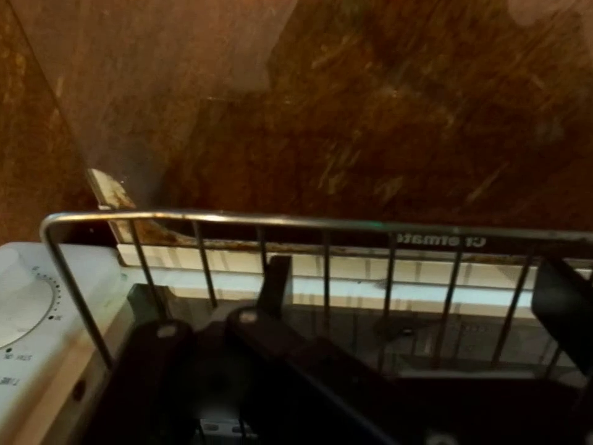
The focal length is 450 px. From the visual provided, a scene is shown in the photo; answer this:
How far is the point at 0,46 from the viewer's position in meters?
0.19

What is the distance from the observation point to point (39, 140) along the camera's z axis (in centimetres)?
21.9

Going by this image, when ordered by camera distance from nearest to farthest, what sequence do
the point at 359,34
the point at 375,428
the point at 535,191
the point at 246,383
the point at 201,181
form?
the point at 375,428, the point at 246,383, the point at 359,34, the point at 535,191, the point at 201,181

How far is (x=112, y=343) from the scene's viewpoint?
0.20 meters

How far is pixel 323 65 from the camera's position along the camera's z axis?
17.4cm

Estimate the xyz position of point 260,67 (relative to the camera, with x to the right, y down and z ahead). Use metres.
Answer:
(-0.014, -0.061, 0.178)

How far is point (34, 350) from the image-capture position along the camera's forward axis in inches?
7.00

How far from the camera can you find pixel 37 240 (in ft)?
0.87

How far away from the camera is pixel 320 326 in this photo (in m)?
0.22

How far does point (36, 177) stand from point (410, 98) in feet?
0.61

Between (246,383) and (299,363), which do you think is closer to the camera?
(299,363)

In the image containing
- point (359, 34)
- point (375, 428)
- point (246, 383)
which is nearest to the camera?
point (375, 428)

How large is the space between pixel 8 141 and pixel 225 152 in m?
0.10

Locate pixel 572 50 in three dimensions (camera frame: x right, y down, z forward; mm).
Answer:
(98, -61, 155)

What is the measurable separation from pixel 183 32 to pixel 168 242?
0.09 meters

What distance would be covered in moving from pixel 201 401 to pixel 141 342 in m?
0.02

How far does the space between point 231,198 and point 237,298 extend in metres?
0.05

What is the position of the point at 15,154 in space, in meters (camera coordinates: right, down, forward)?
(-0.134, -0.032, 0.227)

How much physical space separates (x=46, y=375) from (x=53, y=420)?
0.02 meters

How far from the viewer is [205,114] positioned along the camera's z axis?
196 mm

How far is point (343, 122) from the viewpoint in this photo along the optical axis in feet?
0.62

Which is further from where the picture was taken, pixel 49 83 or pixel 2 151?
pixel 2 151

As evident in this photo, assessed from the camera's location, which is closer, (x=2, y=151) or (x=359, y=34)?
(x=359, y=34)
